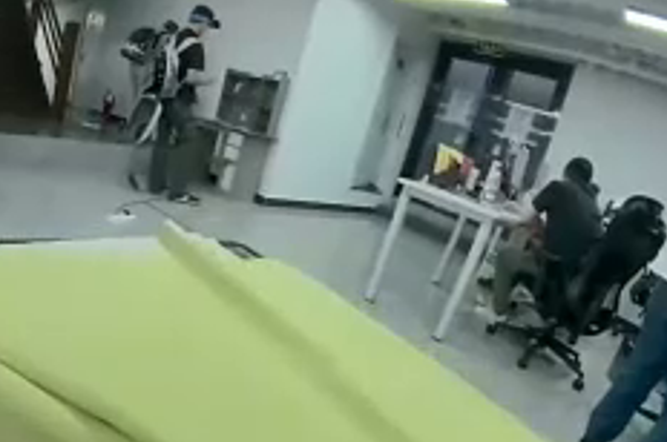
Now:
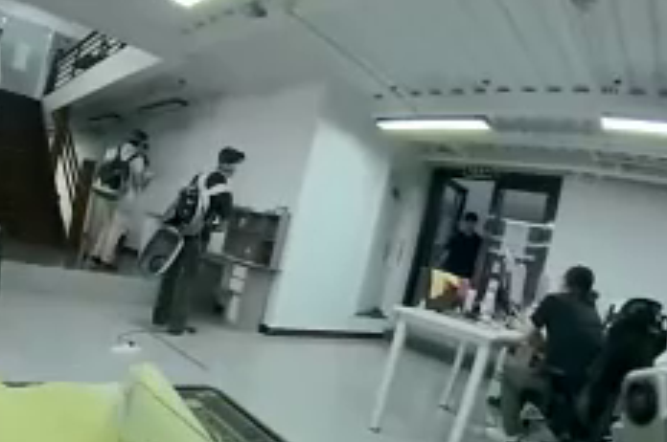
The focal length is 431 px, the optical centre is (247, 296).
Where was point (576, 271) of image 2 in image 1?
[577, 162]
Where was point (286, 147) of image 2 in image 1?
[286, 9]
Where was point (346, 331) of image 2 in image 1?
[341, 204]
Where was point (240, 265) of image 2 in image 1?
[235, 132]
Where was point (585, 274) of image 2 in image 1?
[585, 166]
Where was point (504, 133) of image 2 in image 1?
[520, 11]
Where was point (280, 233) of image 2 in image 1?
[278, 100]
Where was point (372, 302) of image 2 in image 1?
[368, 176]
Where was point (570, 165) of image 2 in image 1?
[584, 53]
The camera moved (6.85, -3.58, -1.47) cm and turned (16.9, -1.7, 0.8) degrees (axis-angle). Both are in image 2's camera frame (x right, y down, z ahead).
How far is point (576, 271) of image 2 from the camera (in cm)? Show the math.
Match in image 1: (577, 162)
Lens distortion: too large to triangulate
Depth ≈ 229.4 cm
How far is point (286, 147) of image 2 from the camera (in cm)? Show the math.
Match in image 1: (286, 9)
Lens distortion: too large to triangulate
Depth ≈ 446.4 cm
